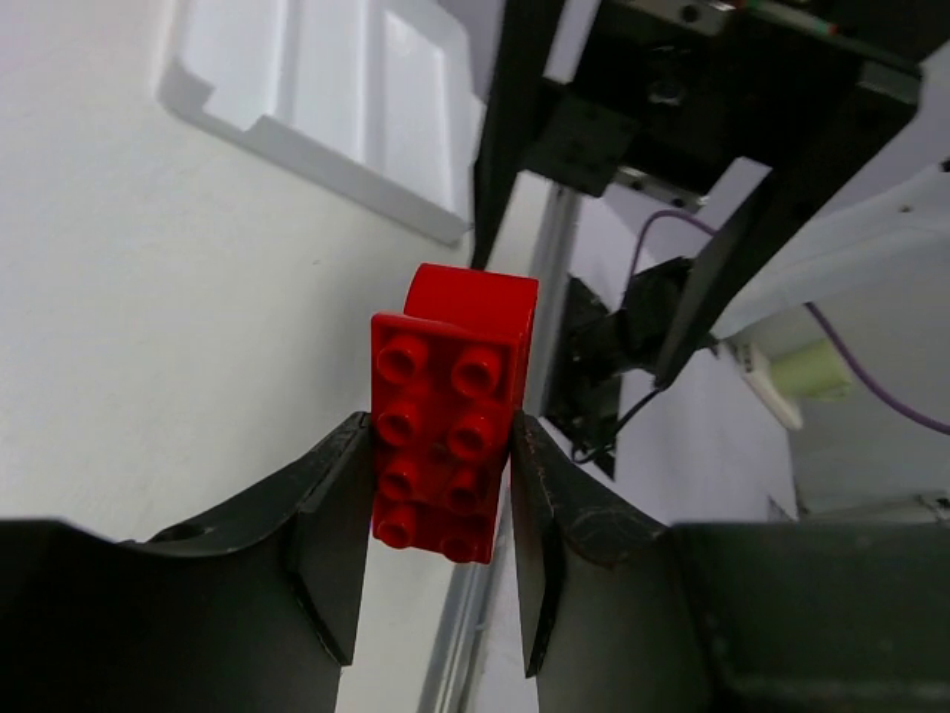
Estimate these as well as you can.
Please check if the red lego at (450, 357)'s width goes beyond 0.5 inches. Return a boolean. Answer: true
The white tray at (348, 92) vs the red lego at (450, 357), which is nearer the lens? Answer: the red lego
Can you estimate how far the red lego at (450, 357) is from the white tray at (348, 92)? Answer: 17.9 inches
